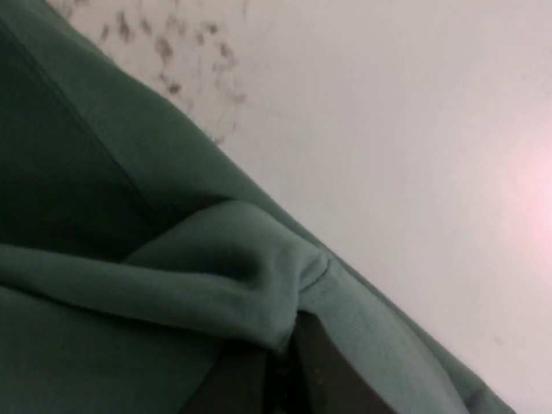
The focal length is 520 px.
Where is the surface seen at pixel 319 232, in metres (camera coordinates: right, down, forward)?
(0.016, 0.009, 0.184)

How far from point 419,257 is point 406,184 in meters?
0.027

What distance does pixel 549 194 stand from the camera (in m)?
0.187

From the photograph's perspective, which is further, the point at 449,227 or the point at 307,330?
the point at 449,227

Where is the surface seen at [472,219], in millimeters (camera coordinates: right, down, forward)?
(69, 5, 187)

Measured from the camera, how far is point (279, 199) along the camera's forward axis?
0.595 ft

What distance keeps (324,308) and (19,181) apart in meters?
0.099

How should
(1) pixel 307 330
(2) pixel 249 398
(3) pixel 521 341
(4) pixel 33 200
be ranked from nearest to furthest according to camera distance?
(2) pixel 249 398, (1) pixel 307 330, (4) pixel 33 200, (3) pixel 521 341

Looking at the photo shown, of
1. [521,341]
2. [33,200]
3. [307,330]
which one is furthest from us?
[521,341]

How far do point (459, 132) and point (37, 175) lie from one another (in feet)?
0.449

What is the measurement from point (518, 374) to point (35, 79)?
0.197 m

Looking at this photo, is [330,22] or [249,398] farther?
[330,22]

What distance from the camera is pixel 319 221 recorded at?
184 mm

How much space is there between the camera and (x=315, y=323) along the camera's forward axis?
0.355ft

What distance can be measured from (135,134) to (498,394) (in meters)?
0.163

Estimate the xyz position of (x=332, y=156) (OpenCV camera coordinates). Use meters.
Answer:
(0.019, -0.017, 0.180)

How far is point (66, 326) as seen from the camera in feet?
0.434

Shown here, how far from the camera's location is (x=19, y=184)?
15.5 centimetres

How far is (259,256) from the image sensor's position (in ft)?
0.382

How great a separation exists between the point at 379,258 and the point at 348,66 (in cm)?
6.7

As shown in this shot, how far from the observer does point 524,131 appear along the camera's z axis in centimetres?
18.2

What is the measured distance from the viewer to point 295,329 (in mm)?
105
